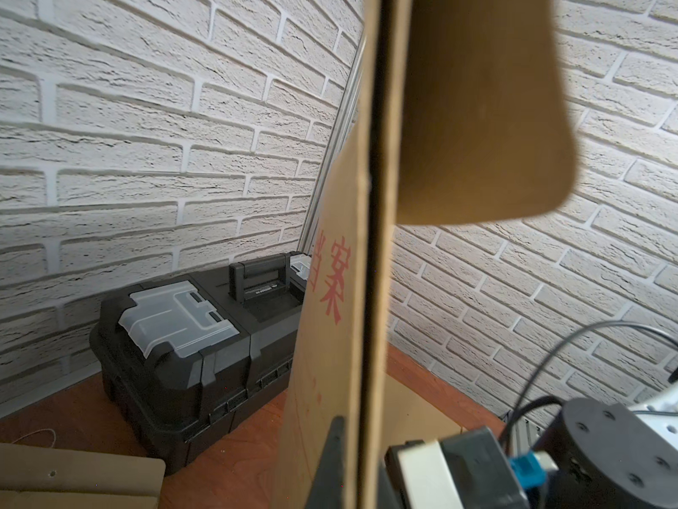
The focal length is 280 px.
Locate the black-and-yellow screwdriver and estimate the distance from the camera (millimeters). I can't spot any black-and-yellow screwdriver.
